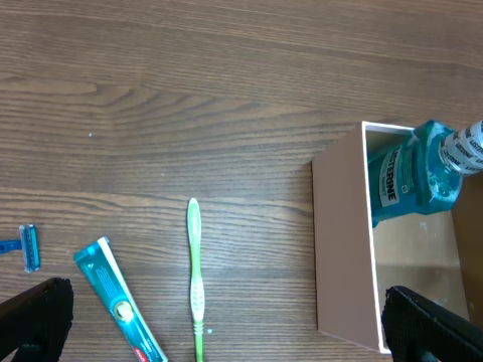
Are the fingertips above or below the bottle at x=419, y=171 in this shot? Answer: below
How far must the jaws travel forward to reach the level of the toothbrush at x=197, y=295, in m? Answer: 0.159
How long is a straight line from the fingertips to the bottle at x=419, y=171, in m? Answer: 0.224
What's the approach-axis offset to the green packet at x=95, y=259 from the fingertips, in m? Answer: 0.168
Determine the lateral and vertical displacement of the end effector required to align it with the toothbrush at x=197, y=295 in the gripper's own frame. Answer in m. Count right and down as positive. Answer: (-0.027, 0.159)
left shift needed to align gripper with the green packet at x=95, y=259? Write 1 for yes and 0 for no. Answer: 1
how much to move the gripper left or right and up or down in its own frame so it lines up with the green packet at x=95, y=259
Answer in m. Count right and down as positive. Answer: (-0.121, 0.125)
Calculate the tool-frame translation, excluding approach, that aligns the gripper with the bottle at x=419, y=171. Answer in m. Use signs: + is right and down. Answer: (0.151, 0.032)
